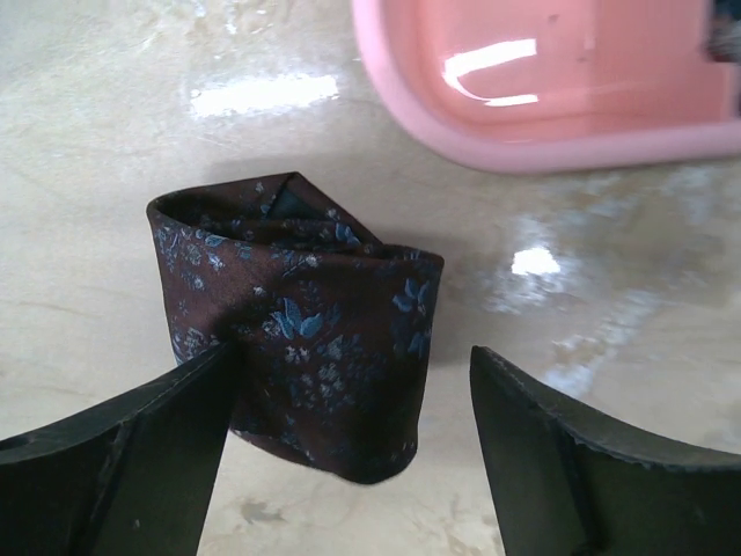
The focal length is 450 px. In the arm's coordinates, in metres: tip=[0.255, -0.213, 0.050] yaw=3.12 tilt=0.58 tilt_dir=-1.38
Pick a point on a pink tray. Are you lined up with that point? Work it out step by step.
Pink tray: pixel (507, 86)
Going straight down, the gripper lands at: (353, 356)
Offset right in the picture ≈ 0.047 m
Offset up in the picture ≈ 0.086 m
Picture right, in the arm's axes = (cos(yaw), sin(yaw)) = (cos(3.12), sin(3.12)) = (-1.000, 0.022)
Picture up, in the arm's axes = (-sin(yaw), cos(yaw)) = (-0.022, -1.000)
Move = offset right × picture right + offset up × picture up = 0.047 × (-1.000, 0.022) + 0.086 × (-0.022, -1.000) = (-0.049, -0.085) m
Target = tip + move = (0.255, -0.213) + (-0.049, -0.085) = (0.206, -0.298) m
Length of the move = √((-0.049)² + (-0.085)²) = 0.098 m
Lined up (within 0.02 m)? 0.098 ≥ 0.02, so no
